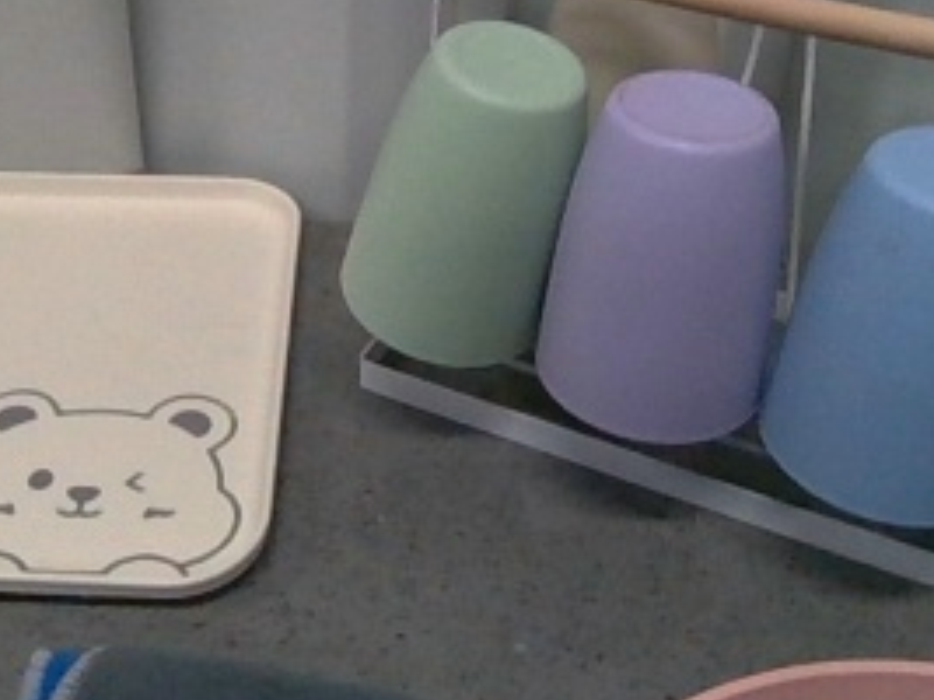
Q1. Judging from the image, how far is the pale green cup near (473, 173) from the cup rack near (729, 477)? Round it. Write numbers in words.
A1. fifteen centimetres

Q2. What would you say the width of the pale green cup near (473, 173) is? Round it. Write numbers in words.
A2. seven centimetres

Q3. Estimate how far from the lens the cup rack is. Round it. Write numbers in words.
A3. fifty centimetres

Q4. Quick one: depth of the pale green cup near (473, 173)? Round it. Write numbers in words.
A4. forty-seven centimetres

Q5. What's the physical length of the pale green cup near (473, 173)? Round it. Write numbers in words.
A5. twelve centimetres

